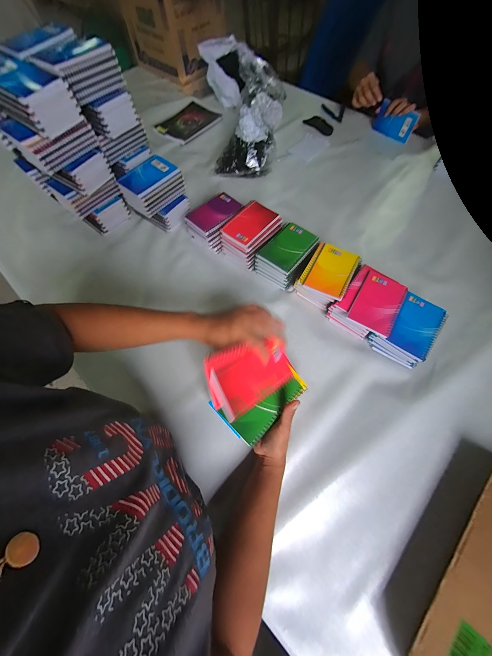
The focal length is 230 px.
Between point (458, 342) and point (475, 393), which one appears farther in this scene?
point (458, 342)

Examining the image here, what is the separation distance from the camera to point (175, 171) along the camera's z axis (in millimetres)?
563

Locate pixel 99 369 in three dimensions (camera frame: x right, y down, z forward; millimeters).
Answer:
(-287, 81, 459)

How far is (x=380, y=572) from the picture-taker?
1.122 feet

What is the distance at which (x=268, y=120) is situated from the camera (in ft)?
2.470

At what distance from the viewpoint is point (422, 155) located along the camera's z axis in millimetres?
769

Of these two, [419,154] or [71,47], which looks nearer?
[71,47]

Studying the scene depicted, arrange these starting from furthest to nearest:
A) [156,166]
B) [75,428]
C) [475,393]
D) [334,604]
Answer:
[156,166] > [475,393] > [334,604] > [75,428]

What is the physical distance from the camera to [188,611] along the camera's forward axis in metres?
0.184

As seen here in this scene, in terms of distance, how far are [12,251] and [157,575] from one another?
0.797 m

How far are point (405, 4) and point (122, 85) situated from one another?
2.967 ft

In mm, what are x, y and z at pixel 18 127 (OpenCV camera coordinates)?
(-446, -391, 458)

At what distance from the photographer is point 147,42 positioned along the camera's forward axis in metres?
0.901

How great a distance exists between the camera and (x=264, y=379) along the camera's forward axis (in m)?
0.372

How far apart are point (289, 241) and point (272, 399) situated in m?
0.356

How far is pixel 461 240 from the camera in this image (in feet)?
1.998

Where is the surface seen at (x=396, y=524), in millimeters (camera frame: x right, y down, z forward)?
(234, 305, 363)

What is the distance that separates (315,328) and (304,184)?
47.3 centimetres

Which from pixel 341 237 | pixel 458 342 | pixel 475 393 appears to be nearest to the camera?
pixel 475 393

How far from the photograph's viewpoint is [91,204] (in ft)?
1.945

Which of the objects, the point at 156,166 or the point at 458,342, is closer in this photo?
the point at 458,342

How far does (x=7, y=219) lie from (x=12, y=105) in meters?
0.365

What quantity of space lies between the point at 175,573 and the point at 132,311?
300 mm
